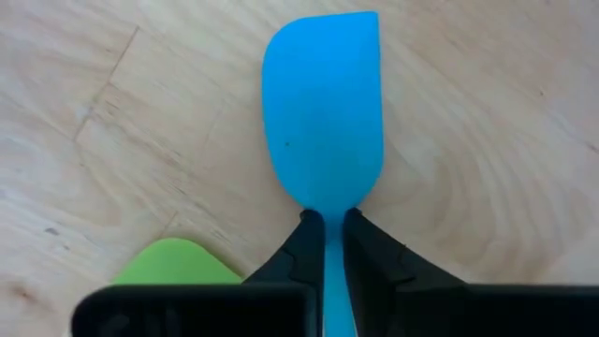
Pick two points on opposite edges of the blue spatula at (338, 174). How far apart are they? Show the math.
Actual size ≈ 3.1 cm
Endpoints: (278, 177), (378, 173)
Apparent size = sqrt((378 - 278)^2 + (177 - 173)^2) = 100 px
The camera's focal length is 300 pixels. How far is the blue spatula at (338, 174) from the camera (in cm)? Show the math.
Depth = focal length * actual size / apparent size = 300 * 3.1 / 100 = 9.3 cm
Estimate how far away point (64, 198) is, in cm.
9.4
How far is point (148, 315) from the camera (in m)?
0.035
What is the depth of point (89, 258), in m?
0.099
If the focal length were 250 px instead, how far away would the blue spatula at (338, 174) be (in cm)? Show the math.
Depth = focal length * actual size / apparent size = 250 * 3.1 / 100 = 7.8 cm
